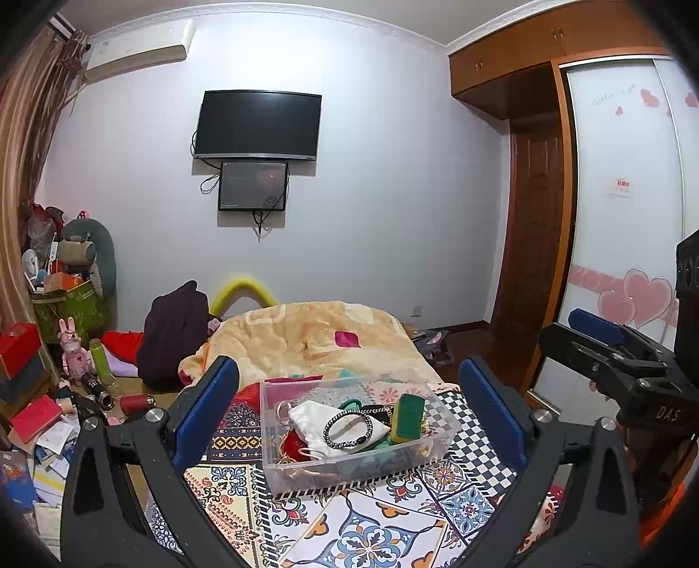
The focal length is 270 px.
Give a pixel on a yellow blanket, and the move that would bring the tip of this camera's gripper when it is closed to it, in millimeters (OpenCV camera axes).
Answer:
(314, 336), offset (-119, 146, 757)

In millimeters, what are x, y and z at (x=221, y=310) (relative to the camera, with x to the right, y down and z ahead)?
(-812, 179, 1556)

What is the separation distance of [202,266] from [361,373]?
124.8 centimetres

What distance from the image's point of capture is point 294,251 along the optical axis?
5.403 ft

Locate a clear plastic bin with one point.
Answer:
(437, 431)

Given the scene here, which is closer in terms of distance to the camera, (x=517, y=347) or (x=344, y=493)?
(x=344, y=493)

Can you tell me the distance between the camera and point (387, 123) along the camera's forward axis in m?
1.614

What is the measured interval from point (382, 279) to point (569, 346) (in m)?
1.813

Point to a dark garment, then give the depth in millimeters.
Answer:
(175, 331), 764 millimeters

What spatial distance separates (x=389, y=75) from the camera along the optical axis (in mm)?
1512

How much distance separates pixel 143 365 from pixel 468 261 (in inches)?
90.89

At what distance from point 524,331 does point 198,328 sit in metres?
2.325

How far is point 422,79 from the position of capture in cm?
159.2

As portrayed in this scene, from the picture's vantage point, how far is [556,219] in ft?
5.202

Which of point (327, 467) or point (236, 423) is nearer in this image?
point (327, 467)

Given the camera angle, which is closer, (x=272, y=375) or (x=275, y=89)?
(x=272, y=375)

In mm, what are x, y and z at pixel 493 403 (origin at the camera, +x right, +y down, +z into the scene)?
(53, 45, 83)

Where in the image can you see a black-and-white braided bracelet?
[348,431]

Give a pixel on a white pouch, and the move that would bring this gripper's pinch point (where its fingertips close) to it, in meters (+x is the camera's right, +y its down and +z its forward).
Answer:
[314,415], offset (-0.048, 0.144, 0.198)

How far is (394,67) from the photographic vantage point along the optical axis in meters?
1.502

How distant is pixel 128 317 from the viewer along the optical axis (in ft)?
4.378

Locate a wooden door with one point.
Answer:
(533, 245)

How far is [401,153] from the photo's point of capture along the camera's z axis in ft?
5.595
